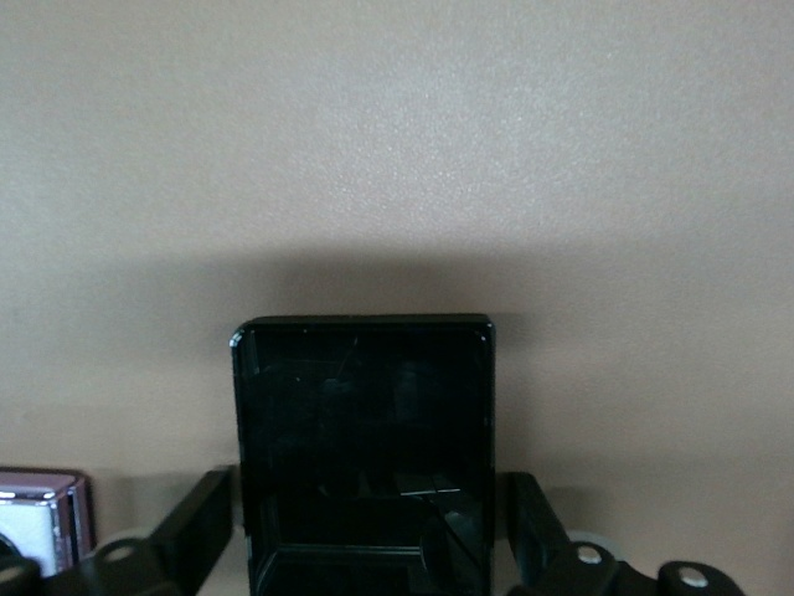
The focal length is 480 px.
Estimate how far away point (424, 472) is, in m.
0.128
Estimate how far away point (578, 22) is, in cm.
11.9
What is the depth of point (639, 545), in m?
0.142
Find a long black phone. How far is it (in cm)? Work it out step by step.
Position in the image: (361, 424)
Edges: (240, 455), (494, 455)
Size in the image = 494 - 240 = 254 px
True size ≈ 6.9 cm
Depth = focal length · true size / size in the image = 480 · 6.9 / 254 = 13.0 cm
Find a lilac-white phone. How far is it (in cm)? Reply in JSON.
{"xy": [44, 517], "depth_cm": 14.0}
